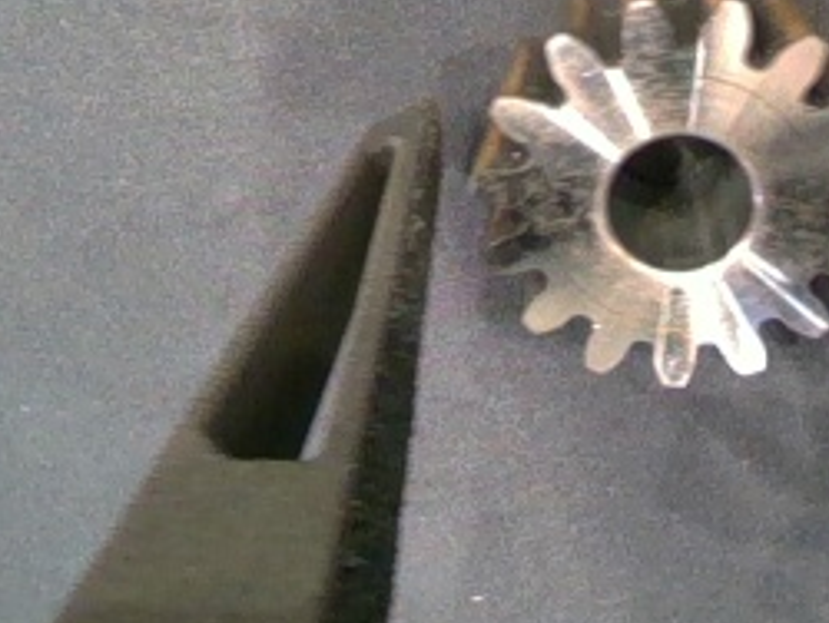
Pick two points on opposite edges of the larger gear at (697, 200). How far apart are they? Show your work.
Actual size ≈ 3.3 cm
Edge pixels: (677, 42), (717, 350)
Apparent size = √((717 − 677)² + (350 − 42)²) = 311 px
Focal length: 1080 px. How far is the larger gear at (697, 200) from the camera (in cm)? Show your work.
Depth = focal length × actual size ÷ apparent size = 1080 × 3.3 ÷ 311 = 11.5 cm
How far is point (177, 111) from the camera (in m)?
0.134
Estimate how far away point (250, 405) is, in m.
0.083
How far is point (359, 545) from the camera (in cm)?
7.5
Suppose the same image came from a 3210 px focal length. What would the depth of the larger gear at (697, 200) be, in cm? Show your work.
Depth = focal length × actual size ÷ apparent size = 3210 × 3.3 ÷ 311 = 34.1 cm
